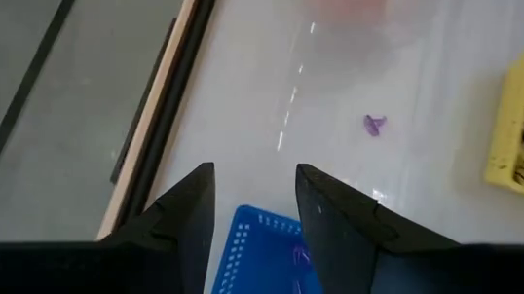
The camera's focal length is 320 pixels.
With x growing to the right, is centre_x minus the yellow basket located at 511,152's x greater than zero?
no
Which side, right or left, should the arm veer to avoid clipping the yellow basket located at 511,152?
left
